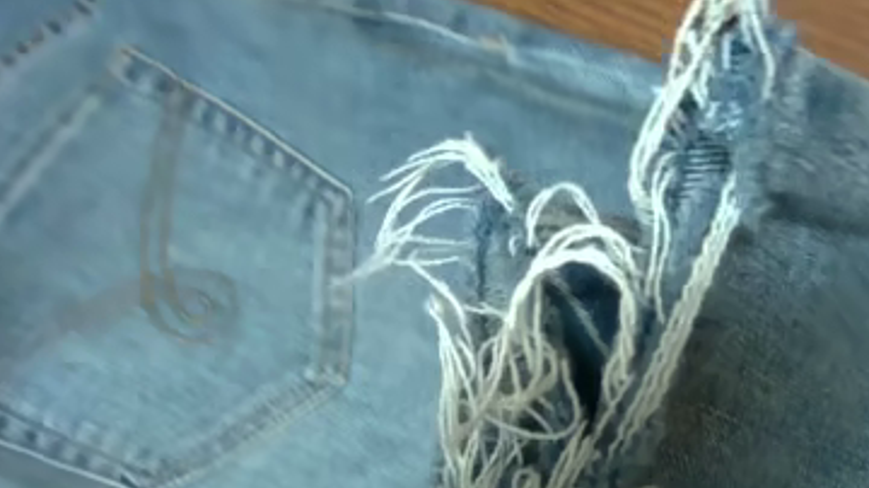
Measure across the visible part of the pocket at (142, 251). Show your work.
True size ≈ 12.8 cm
Edges: (65, 465), (201, 91)
Size in the image = √((201 − 65)² + (465 − 91)²) = 398 px
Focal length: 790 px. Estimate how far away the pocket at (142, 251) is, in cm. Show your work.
Distance from the camera = focal length × true size ÷ size in the image = 790 × 12.8 ÷ 398 = 25.4 cm
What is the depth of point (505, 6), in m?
0.264
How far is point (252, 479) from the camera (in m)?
0.222
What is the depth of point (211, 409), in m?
0.230
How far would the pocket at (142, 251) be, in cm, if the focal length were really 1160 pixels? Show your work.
Distance from the camera = focal length × true size ÷ size in the image = 1160 × 12.8 ÷ 398 = 37.3 cm
